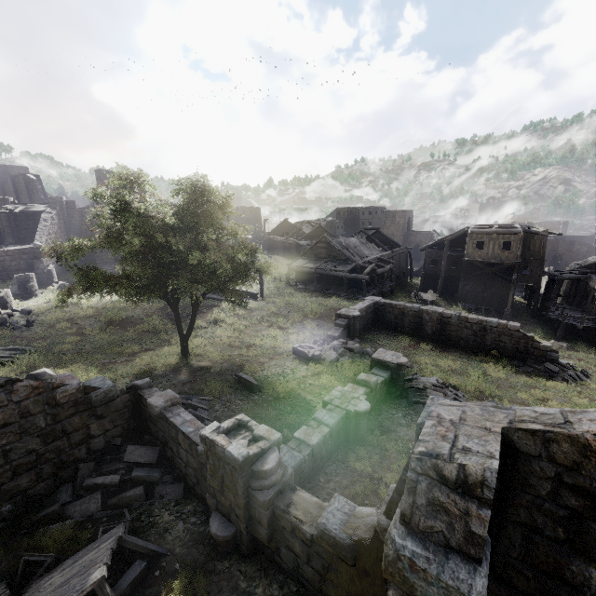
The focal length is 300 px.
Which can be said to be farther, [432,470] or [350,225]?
[350,225]

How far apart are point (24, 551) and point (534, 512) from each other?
10162 millimetres

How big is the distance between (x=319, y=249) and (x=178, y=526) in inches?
1318

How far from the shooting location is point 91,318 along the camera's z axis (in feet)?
67.2

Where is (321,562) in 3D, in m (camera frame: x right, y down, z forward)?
(0.46, 5.09, 5.73)

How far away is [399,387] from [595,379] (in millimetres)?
13283

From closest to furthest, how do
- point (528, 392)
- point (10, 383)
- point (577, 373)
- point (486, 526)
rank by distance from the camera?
point (486, 526) → point (10, 383) → point (528, 392) → point (577, 373)

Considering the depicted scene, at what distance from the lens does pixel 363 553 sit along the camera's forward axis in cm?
500

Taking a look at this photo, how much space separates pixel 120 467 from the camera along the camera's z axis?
8.65 metres

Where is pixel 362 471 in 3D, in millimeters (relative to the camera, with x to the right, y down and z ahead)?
(2099, 5632, 9664)

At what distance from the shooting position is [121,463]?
877cm

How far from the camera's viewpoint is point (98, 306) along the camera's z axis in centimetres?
2181

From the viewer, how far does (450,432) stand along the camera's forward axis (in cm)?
330

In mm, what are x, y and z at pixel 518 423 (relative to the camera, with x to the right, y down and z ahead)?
(2480, 1410, 3355)

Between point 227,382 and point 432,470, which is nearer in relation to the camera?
point 432,470

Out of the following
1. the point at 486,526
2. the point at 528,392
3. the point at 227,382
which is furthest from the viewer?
the point at 528,392

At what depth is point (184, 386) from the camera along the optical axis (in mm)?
13781

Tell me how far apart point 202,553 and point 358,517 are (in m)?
4.01

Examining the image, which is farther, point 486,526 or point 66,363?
point 66,363

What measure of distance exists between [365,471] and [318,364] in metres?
7.69

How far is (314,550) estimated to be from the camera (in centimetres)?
578

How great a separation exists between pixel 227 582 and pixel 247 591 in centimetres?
46

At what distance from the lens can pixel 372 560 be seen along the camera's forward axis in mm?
4902
